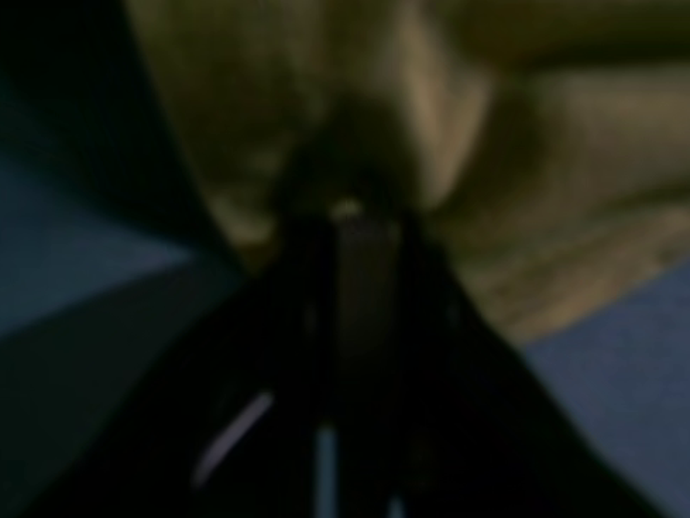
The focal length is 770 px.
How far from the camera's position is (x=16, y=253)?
10.8 cm

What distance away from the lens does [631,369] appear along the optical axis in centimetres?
14.1

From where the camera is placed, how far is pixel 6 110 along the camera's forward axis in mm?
108

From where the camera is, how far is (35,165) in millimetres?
109
